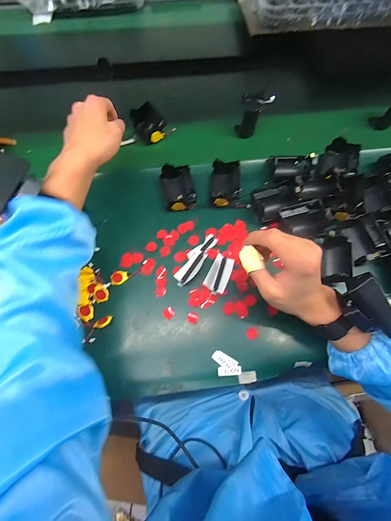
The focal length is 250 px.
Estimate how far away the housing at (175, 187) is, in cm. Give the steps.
Opposite edges: (177, 166), (177, 211)
Actual size ≈ 7.6 cm
Size in the image = 211 - 166 = 45 px
Distance from the camera = focal length * actual size / size in the image = 250 * 7.6 / 45 = 42.2 cm
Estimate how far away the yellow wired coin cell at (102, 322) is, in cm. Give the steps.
Opposite edges: (93, 327), (112, 317)
Actual size ≈ 3.1 cm
Size in the image = sqrt((112 - 93)^2 + (327 - 317)^2) = 21 px
Distance from the camera = focal length * actual size / size in the image = 250 * 3.1 / 21 = 36.9 cm
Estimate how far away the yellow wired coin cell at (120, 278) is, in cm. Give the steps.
Opposite edges: (110, 277), (129, 277)
Actual size ≈ 2.9 cm
Size in the image = 129 - 110 = 19 px
Distance from the camera = focal length * actual size / size in the image = 250 * 2.9 / 19 = 38.2 cm
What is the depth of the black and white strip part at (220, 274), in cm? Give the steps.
Opposite edges: (230, 258), (212, 294)
Actual size ≈ 6.1 cm
Size in the image = sqrt((230 - 212)^2 + (294 - 258)^2) = 40 px
Distance from the camera = focal length * actual size / size in the image = 250 * 6.1 / 40 = 38.1 cm
